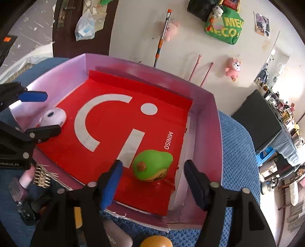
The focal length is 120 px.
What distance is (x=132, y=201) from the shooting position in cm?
12.1

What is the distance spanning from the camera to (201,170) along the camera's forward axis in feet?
0.45

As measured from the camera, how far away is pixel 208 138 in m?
0.16

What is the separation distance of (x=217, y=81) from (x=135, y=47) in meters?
0.98

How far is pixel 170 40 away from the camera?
2.920ft

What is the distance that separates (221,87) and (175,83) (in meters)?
1.20

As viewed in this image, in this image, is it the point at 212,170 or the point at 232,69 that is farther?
the point at 232,69

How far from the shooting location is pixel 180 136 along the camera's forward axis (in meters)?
0.20

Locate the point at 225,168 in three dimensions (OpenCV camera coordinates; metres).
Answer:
(0.138, 0.069, 0.182)

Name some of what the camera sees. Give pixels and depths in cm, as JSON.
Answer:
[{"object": "green toy", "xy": [152, 164], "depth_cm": 11.1}]

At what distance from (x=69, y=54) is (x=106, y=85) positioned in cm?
89.3

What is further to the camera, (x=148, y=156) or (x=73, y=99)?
(x=73, y=99)

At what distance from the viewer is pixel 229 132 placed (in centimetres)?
25.2

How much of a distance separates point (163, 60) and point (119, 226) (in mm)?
1328

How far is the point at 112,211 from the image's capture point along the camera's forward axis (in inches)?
3.26

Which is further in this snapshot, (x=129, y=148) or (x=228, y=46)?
(x=228, y=46)

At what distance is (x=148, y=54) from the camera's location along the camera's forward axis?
1.08m

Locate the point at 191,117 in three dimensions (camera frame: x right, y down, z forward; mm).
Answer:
(78, -28, 228)
